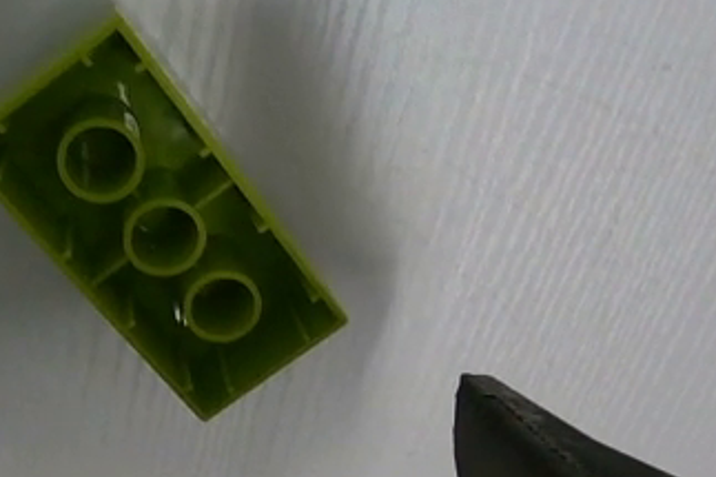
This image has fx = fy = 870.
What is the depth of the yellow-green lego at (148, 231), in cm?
13.7
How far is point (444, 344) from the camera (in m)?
0.184
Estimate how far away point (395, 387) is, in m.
0.186
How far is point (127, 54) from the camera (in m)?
0.128
